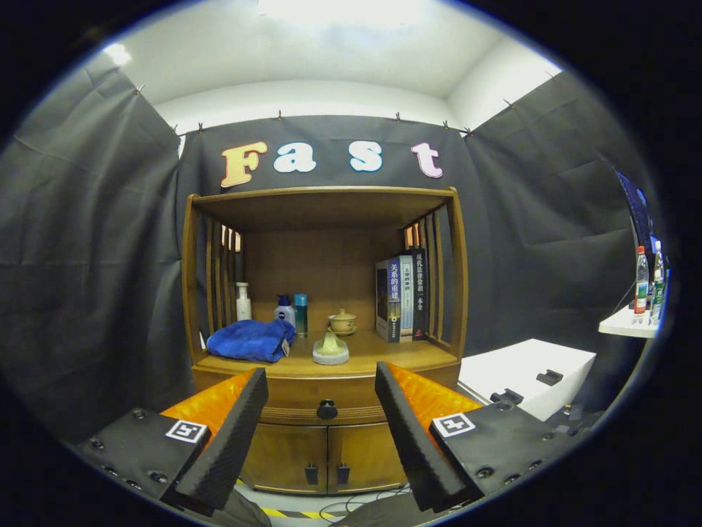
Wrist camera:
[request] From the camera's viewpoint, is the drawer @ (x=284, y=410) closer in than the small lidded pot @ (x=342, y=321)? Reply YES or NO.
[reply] YES.
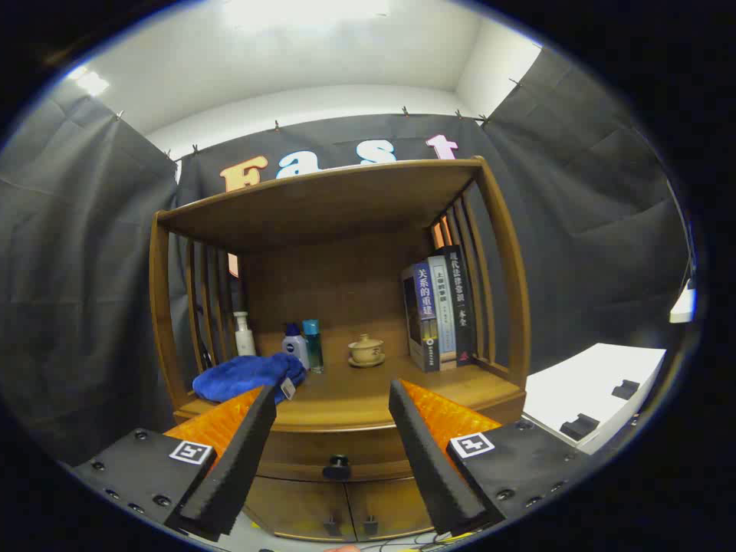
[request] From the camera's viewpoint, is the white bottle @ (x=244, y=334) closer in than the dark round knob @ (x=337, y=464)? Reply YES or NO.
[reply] NO.
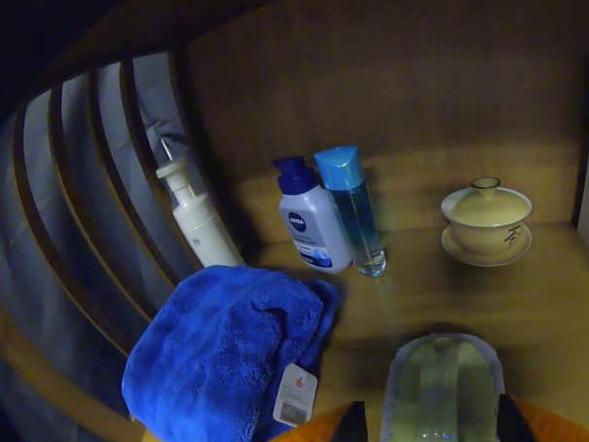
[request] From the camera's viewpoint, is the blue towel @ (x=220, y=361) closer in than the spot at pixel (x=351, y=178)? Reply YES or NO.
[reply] YES.
